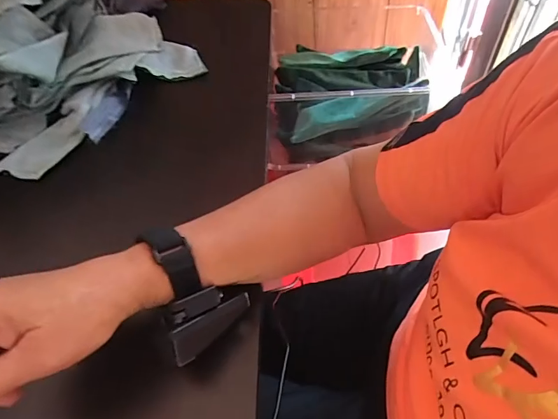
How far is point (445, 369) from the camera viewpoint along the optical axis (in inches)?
9.95

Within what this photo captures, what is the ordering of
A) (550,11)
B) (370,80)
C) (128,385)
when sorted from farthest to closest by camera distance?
(550,11), (370,80), (128,385)

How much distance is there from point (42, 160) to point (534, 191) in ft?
1.552

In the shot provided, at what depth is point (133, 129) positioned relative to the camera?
1.618ft

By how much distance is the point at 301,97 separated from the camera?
547 mm

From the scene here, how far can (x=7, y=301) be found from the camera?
26.8cm

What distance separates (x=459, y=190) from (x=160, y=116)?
1.194ft

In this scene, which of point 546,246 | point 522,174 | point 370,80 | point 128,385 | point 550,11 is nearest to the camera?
point 546,246

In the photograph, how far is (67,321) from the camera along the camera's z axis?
27.1 centimetres

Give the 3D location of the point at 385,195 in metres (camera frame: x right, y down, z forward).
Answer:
(0.088, -0.012, 0.324)

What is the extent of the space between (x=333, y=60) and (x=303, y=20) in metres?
0.159

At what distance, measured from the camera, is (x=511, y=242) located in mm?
215

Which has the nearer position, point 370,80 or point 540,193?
point 540,193

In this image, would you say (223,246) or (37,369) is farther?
(223,246)

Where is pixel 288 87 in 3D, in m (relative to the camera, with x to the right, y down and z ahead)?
(0.021, -0.206, 0.700)

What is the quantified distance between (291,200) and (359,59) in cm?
46.9

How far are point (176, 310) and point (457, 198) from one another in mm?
215

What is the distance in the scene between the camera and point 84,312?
0.908 feet

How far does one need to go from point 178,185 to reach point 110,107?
124 mm

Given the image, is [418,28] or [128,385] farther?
[418,28]

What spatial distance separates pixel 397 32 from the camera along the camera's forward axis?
3.175ft

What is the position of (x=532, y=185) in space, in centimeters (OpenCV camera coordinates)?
(14.3, -1.4, 21.3)

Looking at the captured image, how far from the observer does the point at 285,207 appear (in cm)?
35.2
